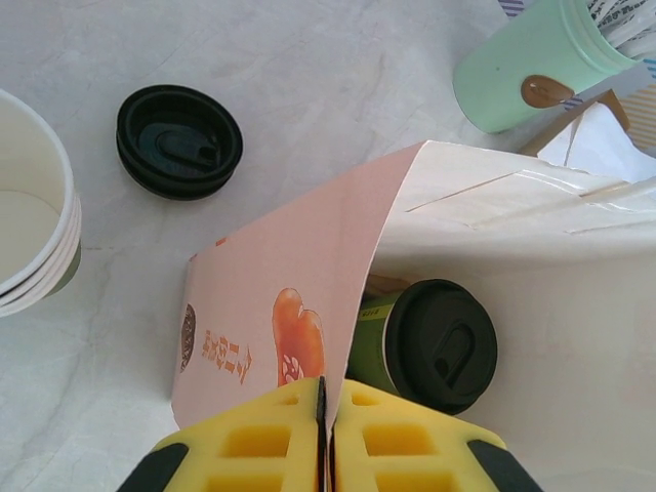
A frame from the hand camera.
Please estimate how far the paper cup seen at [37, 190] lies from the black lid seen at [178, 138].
The black lid seen at [178, 138] lies at a distance from the paper cup seen at [37, 190] of about 11.2 cm.
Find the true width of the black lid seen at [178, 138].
Edge to edge, the black lid seen at [178, 138] spans 8.6 cm.
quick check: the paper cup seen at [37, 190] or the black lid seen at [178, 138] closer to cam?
Checking the paper cup seen at [37, 190] against the black lid seen at [178, 138], the one with less depth is the paper cup.
